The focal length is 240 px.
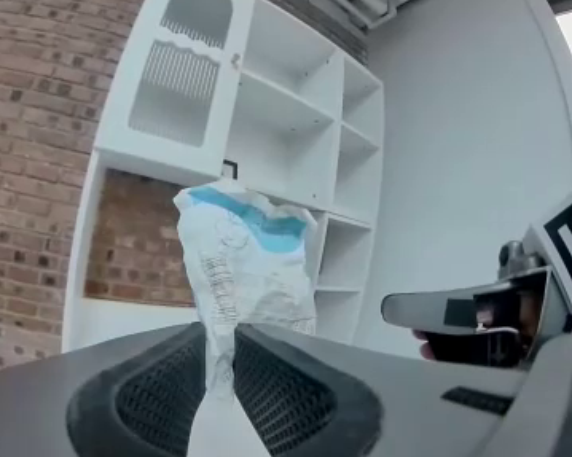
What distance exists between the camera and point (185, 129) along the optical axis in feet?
1.58

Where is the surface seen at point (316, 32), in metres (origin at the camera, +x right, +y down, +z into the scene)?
(0.149, -0.697, 0.731)

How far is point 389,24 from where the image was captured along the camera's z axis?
1.30 metres

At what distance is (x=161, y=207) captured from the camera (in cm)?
73.4

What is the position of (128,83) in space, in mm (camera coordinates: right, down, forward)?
(-324, -315, 384)

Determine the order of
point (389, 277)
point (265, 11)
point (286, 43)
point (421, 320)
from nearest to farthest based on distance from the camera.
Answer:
point (421, 320) < point (265, 11) < point (286, 43) < point (389, 277)

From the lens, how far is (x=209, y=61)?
1.627ft

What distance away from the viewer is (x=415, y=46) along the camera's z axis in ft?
3.88

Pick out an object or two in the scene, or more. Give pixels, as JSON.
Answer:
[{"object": "crumpled wrapper", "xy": [247, 263]}]

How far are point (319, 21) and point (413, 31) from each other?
58.3 cm

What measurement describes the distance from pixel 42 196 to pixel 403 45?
1958 mm

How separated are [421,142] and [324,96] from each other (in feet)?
2.08

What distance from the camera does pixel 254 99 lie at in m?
0.71

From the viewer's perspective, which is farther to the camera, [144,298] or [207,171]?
[144,298]

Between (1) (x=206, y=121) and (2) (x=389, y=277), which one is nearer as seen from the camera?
(1) (x=206, y=121)

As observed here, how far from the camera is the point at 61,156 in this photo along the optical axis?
51.0cm

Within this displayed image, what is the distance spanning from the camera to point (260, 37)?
0.74 m

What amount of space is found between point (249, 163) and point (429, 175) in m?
0.88
